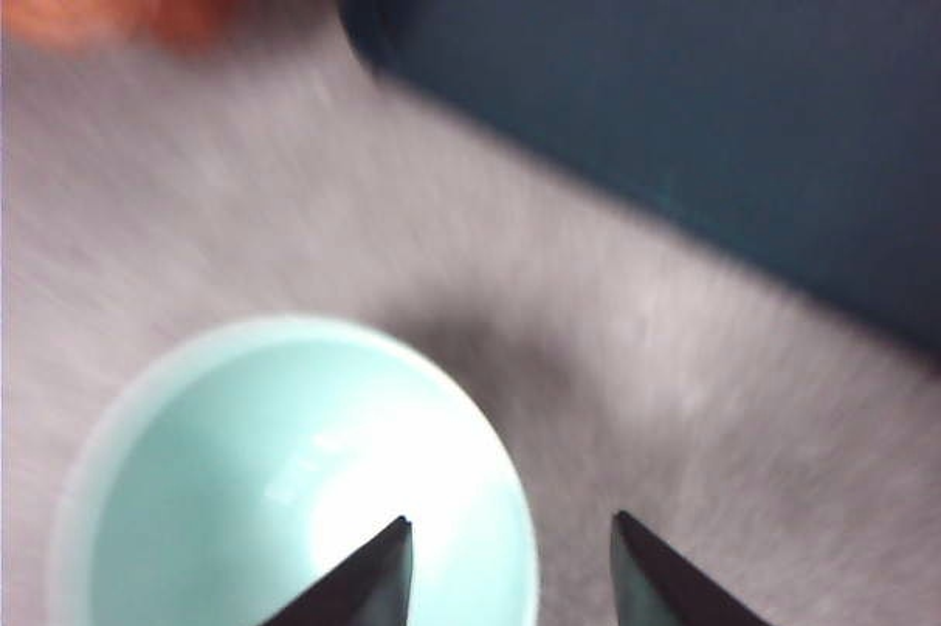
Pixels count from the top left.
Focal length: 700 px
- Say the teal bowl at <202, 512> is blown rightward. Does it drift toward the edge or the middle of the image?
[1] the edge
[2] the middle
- [2]
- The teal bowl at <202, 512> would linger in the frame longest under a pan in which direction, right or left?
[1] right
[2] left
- [2]
